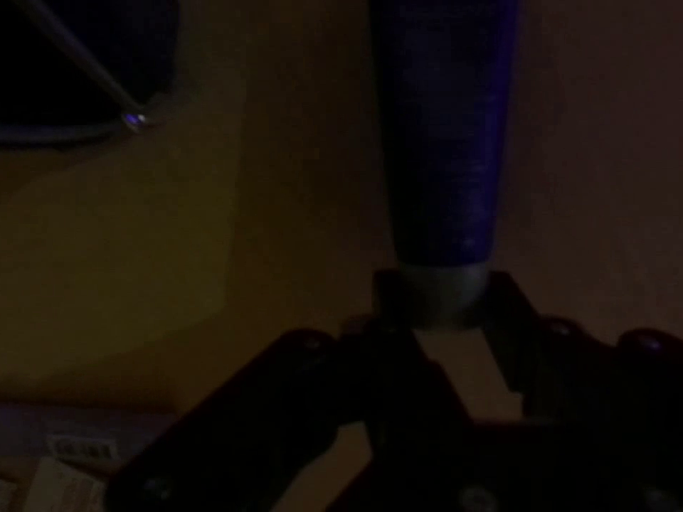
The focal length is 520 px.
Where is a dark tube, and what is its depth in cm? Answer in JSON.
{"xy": [442, 38], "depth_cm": 13.6}
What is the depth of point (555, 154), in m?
0.190
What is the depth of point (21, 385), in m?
0.214
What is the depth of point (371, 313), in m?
0.210
